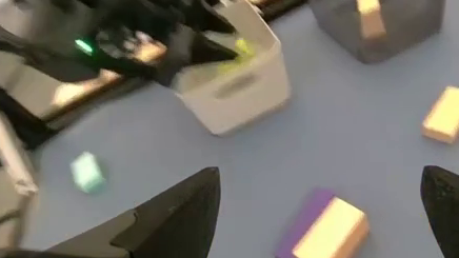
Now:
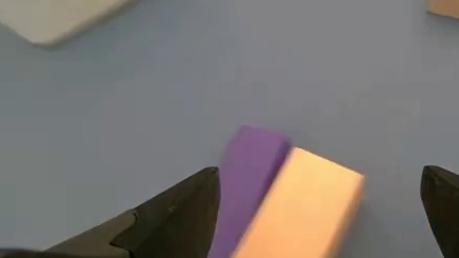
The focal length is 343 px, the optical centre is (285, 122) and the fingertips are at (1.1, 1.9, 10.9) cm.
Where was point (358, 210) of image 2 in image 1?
[365, 234]
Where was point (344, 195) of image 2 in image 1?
[354, 220]
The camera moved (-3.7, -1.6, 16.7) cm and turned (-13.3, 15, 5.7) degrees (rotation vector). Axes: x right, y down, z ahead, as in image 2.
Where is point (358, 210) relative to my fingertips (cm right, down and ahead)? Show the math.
Same point in image 1: (365, 234)
Lens distortion: small
With the camera's turn undone = (365, 234) rotated by (13.3, -15, -5.7) degrees = (278, 145)
Parallax in x = 278 - 358 = -80 px
Pixels from centre = 278 - 285 = -7 px
Depth = (focal length * move right - pixels from centre * move ahead) / parallax = (343 * (-3.7) - (-7) * 16.7) / (-80) = (-1269.1 - (-116.9)) / (-80) = -1152.2 / (-80) = 14.4 cm
Right of the camera = (x - centre x) * depth / focal length = (358 - 285) * 14.4 / 343 = 3.1 cm
Down from the camera = (y - centre y) * depth / focal length = (210 - 122) * 14.4 / 343 = 3.7 cm
From the fingertips = (right, down, depth) - fingertips = (3.1, 3.7, 14.4) - (1.1, 1.9, 10.9) = (2.0, 1.8, 3.5) cm
Between the fingers? no
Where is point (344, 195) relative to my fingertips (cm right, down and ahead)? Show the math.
Same point in image 1: (354, 220)
Lens distortion: small
With the camera's turn undone = (354, 220) rotated by (13.3, -15, -5.7) degrees = (267, 134)
Parallax in x = 267 - 344 = -77 px
Pixels from centre = 267 - 285 = -18 px
Depth = (focal length * move right - pixels from centre * move ahead) / parallax = (343 * (-3.7) - (-18) * 16.7) / (-77) = (-1269.1 - (-300.6)) / (-77) = -968.5 / (-77) = 12.6 cm
Right of the camera = (x - centre x) * depth / focal length = (344 - 285) * 12.6 / 343 = 2.2 cm
Down from the camera = (y - centre y) * depth / focal length = (195 - 122) * 12.6 / 343 = 2.7 cm
From the fingertips = (right, down, depth) - fingertips = (2.2, 2.7, 12.6) - (1.1, 1.9, 10.9) = (1.1, 0.8, 1.7) cm
Between the fingers? maybe
